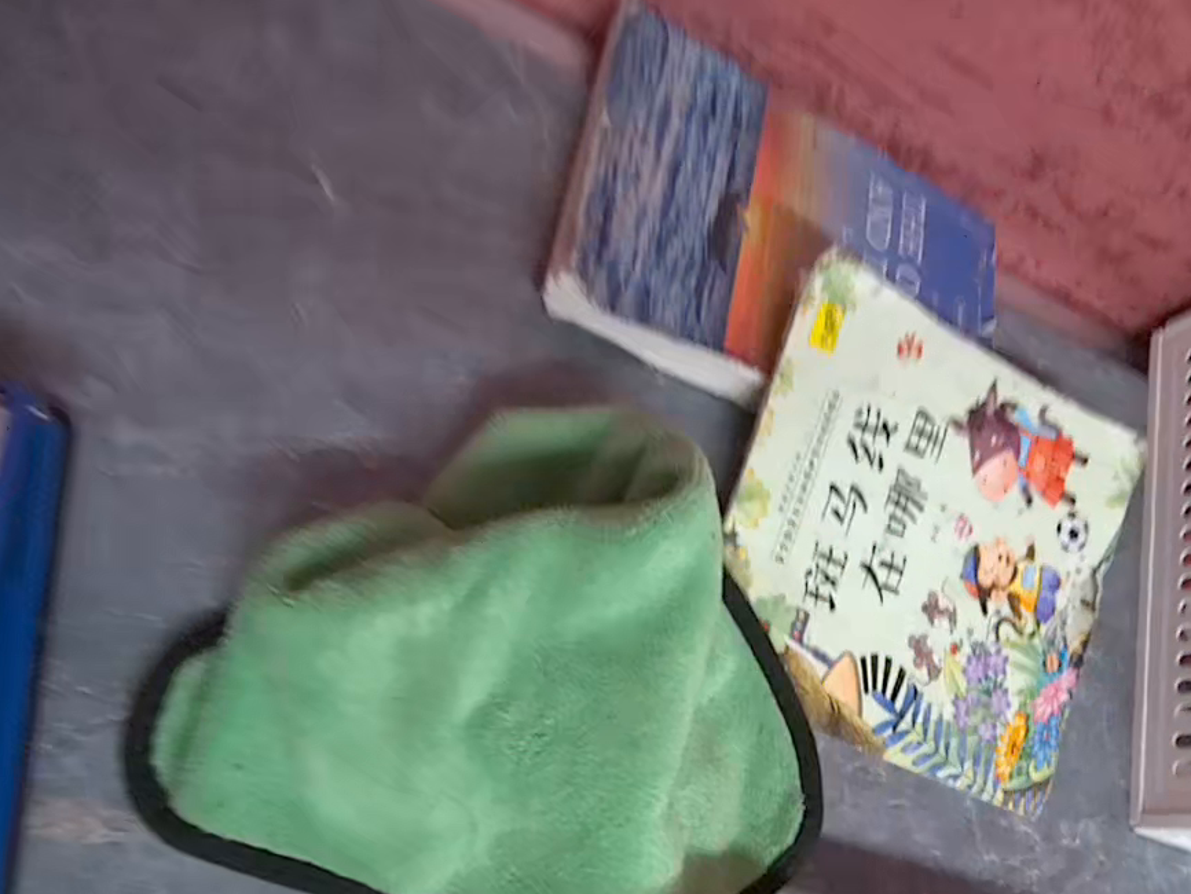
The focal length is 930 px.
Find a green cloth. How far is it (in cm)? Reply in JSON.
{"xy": [479, 714], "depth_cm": 28.4}
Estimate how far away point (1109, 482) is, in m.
0.423
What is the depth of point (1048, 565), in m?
0.413
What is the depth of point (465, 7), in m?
0.376
